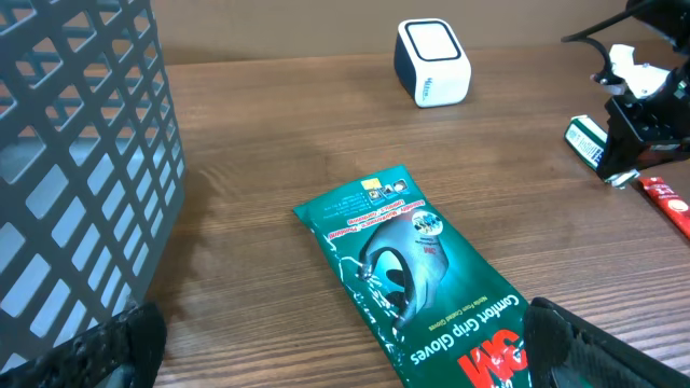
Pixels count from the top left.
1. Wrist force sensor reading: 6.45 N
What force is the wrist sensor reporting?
The wrist sensor is reporting a force of 6.45 N.
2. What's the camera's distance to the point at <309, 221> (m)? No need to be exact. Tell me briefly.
It's roughly 0.35 m from the lens.
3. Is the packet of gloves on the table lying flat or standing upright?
The packet is lying flat on the table.
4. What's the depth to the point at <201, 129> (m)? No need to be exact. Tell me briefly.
It's about 0.47 m away.
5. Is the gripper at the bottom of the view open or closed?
The gripper is open, with its two fingers spread wide apart.
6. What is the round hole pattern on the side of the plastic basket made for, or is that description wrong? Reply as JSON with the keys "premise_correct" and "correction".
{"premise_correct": false, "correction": "The holes in the basket's side are four-sided slots, not round."}
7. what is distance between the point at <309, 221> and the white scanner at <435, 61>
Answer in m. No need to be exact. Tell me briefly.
Around 0.31 m.
